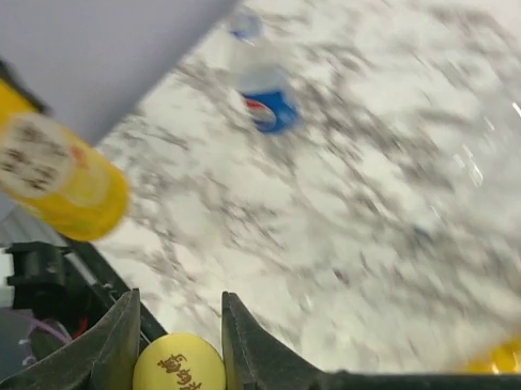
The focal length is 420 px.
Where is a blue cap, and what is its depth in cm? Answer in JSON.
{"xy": [245, 24], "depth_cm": 44.7}
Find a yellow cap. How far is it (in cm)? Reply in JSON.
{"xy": [179, 378], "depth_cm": 11.5}
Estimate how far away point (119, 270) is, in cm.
65.9
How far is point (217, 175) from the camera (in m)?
0.662
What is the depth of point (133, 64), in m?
0.801
